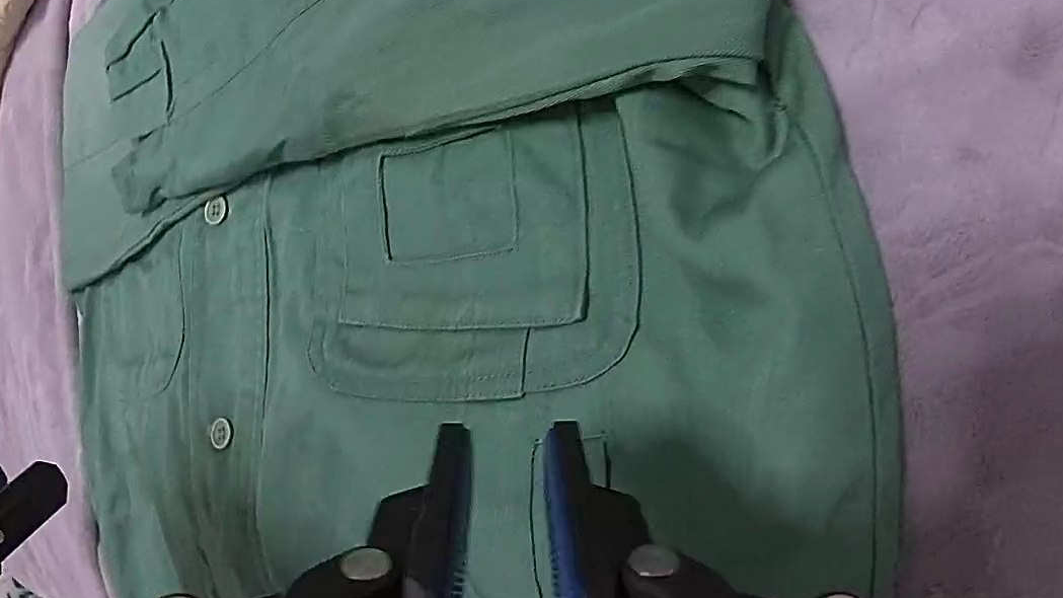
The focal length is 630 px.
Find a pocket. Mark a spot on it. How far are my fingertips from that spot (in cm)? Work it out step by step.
Where the fingertips would meet: pixel (506, 461), depth ~ 12.9 cm
Pocket: pixel (476, 260), depth ~ 18.9 cm
Forward = object depth - fingertip depth = 18.9 - 12.9 = 6.0 cm
Right of the fingertips ~ -0.9 cm
Down from the fingertips ~ -4.5 cm
Straight-line distance = sqrt(forward**2 + right**2 + down**2) = sqrt(6.0**2 + (-0.9)**2 + (-4.5)**2) = 7.6 cm
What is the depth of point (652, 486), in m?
0.154
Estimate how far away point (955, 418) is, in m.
0.112
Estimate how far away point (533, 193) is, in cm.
17.8
